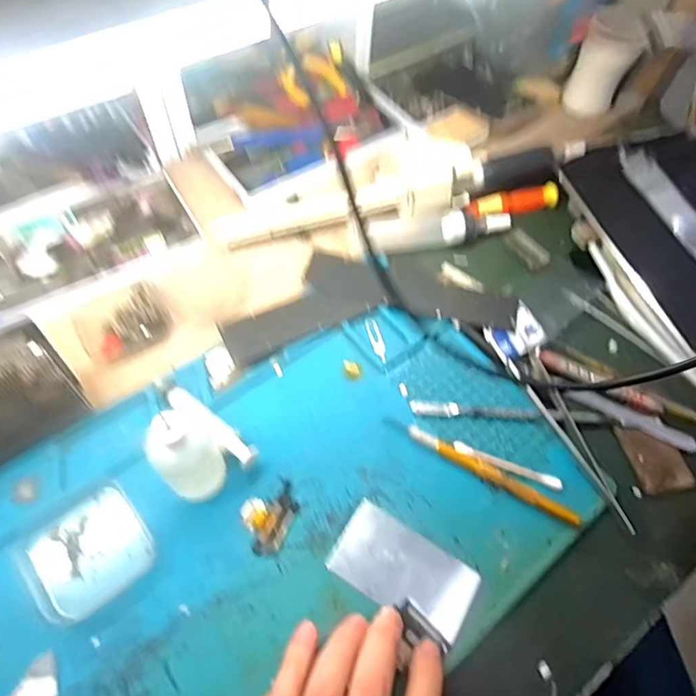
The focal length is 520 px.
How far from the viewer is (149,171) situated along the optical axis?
44.8 cm

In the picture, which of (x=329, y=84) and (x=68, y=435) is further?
(x=329, y=84)

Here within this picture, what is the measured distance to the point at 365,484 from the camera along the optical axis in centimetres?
33.7

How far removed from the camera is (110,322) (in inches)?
14.91

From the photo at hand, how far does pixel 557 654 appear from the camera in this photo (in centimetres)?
29.6

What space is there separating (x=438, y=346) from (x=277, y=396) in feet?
0.403

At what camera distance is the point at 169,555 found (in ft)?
1.015

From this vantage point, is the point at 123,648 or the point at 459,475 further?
the point at 459,475

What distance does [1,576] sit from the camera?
296 millimetres

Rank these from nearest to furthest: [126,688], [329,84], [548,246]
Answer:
[126,688], [548,246], [329,84]

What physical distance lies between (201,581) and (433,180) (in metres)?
0.337

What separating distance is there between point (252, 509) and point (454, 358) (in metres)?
0.173

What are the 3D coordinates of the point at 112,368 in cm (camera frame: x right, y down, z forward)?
(-16.6, 1.4, 37.2)

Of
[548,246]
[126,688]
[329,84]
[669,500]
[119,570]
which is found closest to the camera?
[126,688]

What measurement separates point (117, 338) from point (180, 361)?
47 mm

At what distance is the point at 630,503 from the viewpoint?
13.35 inches

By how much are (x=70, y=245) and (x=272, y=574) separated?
29.6 centimetres

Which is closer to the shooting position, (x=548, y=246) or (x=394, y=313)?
(x=394, y=313)

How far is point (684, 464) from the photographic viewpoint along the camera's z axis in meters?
0.350

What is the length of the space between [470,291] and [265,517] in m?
0.228

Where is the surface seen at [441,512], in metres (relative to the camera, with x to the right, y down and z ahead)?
(0.059, 0.102, 0.331)

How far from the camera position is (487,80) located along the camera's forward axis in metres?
0.549

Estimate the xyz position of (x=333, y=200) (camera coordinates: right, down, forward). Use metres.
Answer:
(-0.013, -0.127, 0.447)
